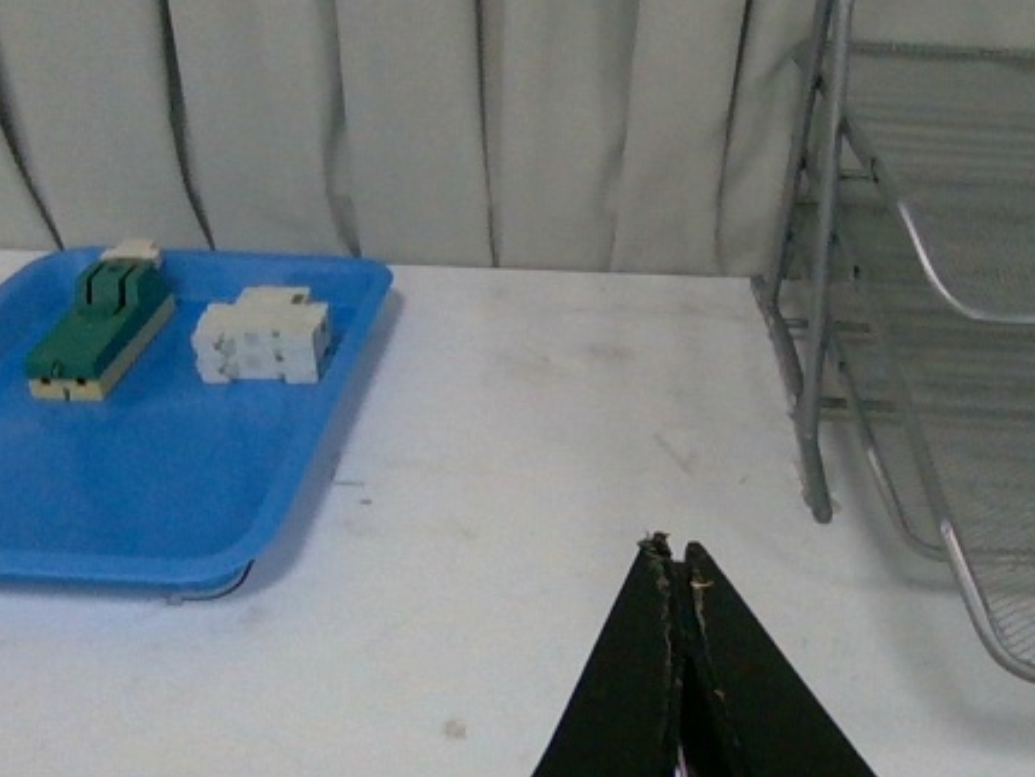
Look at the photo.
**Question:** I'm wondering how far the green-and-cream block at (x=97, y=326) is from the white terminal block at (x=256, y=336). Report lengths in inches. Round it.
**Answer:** 4 in

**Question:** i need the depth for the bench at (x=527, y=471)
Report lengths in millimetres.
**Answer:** 541 mm

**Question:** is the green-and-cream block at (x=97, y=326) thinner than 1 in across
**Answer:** no

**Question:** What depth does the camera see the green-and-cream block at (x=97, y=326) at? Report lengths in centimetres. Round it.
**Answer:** 61 cm

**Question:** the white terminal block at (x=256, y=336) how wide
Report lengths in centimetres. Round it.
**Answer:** 8 cm

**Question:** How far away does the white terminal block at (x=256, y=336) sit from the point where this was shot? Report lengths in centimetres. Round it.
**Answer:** 60 cm

